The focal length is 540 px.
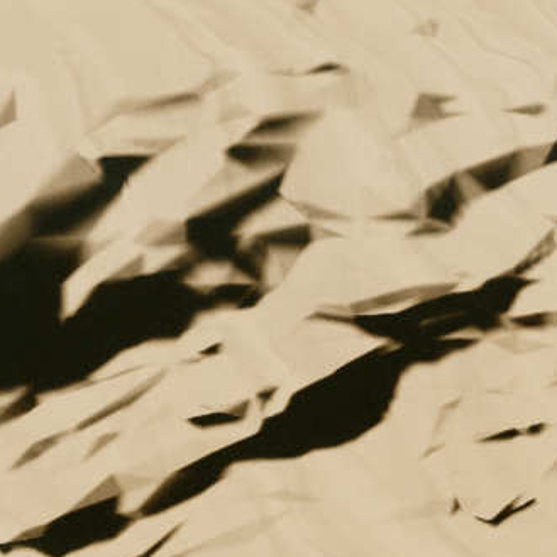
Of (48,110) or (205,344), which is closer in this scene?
(48,110)

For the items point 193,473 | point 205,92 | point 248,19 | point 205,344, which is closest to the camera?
point 205,92

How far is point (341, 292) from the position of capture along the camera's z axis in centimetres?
1007

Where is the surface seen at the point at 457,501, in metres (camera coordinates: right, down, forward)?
(4.09, 5.12, 11.32)

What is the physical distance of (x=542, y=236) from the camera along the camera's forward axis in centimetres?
1069

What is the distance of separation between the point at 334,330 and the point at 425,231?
263cm

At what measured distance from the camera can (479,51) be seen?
39.0ft

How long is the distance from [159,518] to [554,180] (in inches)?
447

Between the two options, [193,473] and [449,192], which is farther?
[193,473]

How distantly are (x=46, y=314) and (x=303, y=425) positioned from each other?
546cm

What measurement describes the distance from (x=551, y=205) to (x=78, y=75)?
28.9ft

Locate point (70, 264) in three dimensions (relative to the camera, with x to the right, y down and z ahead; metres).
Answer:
(-3.65, -0.12, 10.87)

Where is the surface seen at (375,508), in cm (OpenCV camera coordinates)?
(216, 523, 1148)

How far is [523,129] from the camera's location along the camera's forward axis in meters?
10.9

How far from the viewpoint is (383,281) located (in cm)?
997

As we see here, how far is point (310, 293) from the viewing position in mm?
10609

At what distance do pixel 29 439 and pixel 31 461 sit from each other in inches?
25.9

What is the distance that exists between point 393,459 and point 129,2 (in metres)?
9.87

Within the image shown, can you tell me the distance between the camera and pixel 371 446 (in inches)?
460

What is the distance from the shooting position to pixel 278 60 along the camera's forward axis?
10.0 metres

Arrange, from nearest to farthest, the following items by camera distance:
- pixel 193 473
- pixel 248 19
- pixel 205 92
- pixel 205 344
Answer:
pixel 205 92
pixel 248 19
pixel 205 344
pixel 193 473

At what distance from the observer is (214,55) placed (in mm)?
9861
